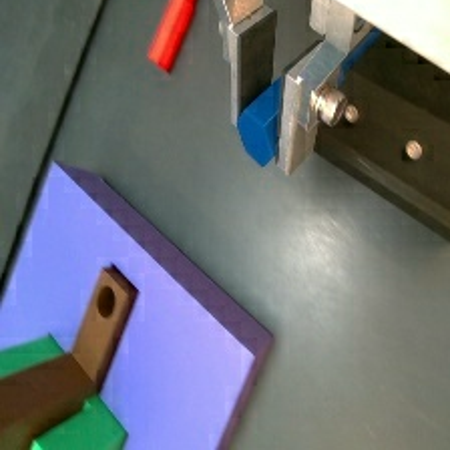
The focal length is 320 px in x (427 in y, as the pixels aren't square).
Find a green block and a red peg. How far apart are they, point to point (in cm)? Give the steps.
Green block: at (95, 426), depth ≈ 23.4 cm
Red peg: at (173, 25), depth ≈ 30.6 cm
Offset in the image plane ≈ 25.9 cm
Depth offset = 30.6 − 23.4 = 7.2 cm
Straight-line distance = √(offset in the image plane² + depth offset²) = √(25.9² + 7.2²) = 26.9 cm
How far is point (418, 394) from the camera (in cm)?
22.9
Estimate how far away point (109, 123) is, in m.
0.35
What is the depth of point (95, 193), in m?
0.29
